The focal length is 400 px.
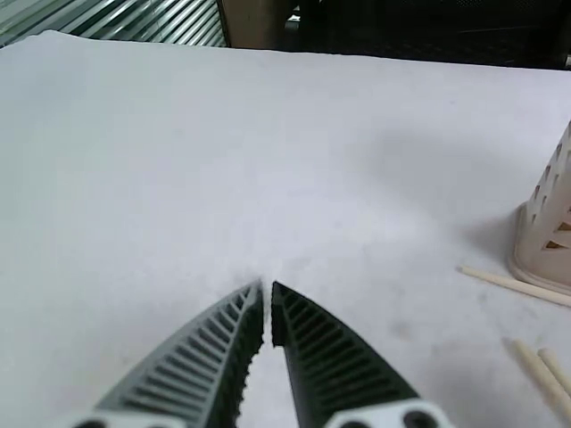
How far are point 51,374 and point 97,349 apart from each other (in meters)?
0.026

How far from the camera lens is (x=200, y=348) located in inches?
3.97

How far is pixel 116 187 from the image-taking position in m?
0.315

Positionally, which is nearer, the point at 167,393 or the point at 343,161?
the point at 167,393

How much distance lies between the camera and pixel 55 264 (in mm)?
270

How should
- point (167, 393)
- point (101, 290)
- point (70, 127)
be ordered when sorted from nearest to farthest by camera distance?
point (167, 393) < point (101, 290) < point (70, 127)

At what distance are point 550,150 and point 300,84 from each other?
21.9 centimetres

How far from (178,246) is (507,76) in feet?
1.085

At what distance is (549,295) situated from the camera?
0.748ft

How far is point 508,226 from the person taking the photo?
26.3 centimetres

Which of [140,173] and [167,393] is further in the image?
[140,173]

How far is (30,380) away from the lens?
219 mm

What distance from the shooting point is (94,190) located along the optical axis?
0.315 metres

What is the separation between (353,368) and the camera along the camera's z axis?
93 mm

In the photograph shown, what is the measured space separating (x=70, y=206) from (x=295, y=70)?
244mm

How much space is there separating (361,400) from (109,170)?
302mm

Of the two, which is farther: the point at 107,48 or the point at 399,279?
the point at 107,48

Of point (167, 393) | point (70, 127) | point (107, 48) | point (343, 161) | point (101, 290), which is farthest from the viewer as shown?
point (107, 48)

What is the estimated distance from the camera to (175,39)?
0.831m

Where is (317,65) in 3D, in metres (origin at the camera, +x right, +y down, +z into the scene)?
(0.031, -0.152, 0.411)

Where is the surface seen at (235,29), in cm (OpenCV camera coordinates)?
(-12.2, -43.9, 95.8)

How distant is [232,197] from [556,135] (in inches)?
10.13

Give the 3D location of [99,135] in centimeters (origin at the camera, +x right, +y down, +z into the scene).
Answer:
(-16.7, -7.2, 36.2)
